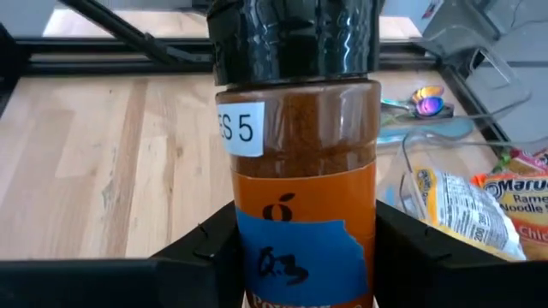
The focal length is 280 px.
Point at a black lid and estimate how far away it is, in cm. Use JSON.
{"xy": [294, 43], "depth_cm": 6.0}
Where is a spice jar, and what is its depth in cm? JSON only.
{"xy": [299, 179], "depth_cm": 6.5}
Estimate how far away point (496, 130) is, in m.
0.44
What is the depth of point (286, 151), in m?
0.06
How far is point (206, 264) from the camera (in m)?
0.05
